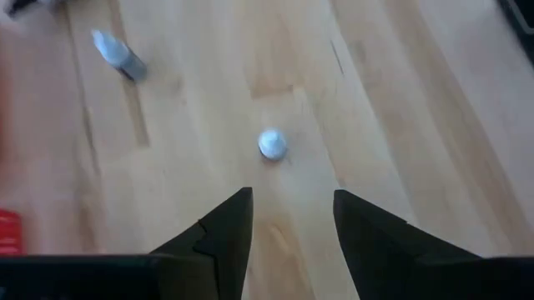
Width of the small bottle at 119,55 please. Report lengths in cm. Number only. 1.8
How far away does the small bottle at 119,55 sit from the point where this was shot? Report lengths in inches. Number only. 7.5
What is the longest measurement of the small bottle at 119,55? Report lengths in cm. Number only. 4.9
